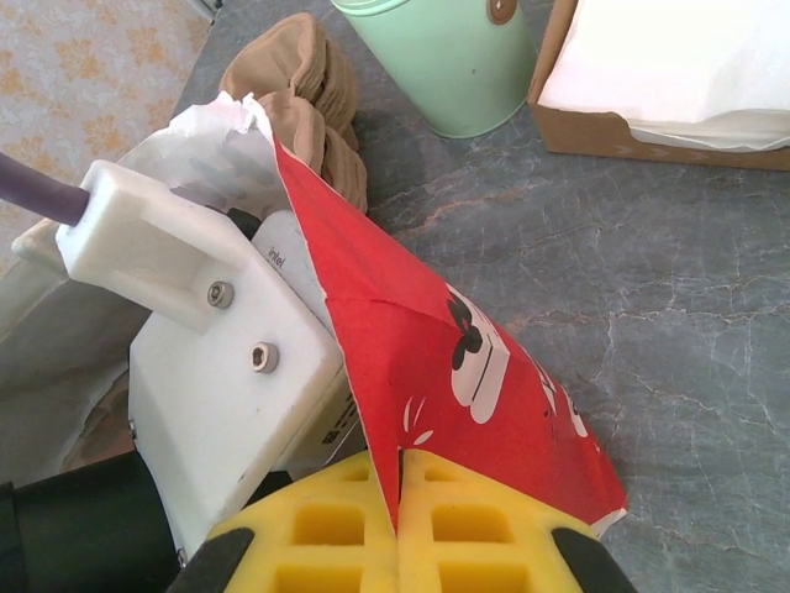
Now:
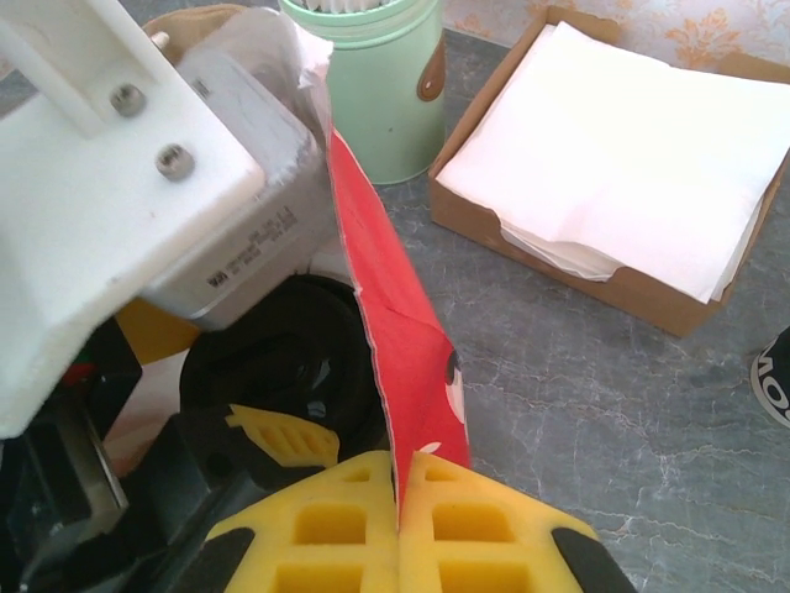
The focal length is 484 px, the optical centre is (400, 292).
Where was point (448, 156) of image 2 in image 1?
[545, 72]
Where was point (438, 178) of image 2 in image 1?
[540, 101]
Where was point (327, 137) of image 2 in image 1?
moved
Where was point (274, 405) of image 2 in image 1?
hidden
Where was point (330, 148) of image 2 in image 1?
moved
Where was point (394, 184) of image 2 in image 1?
[497, 128]
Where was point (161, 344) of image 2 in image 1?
hidden
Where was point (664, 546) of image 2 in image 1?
out of view
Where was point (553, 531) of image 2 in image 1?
on the gripper
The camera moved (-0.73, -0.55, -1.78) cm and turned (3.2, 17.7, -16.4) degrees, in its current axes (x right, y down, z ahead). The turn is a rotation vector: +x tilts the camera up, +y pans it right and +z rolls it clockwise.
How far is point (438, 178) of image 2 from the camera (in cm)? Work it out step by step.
Match in image 1: (540, 101)
Lens distortion: small
Corrected for the turn = (540, 101) rotated by (-3.2, -17.7, 16.4) degrees = (428, 164)
Disparity in y = 164 - 178 = -14 px
Pixels from centre = 164 - 292 = -128 px
Depth = (focal length * move down - pixels from centre * move ahead) / disparity = (484 * (-0.55) - (-128) * (-1.78)) / (-14) = (-266.2 - 227.84) / (-14) = -494.04 / (-14) = 35.3 cm
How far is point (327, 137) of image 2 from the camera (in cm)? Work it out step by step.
Match in image 1: it moved, so can't triangulate
Depth: about 8.5 cm
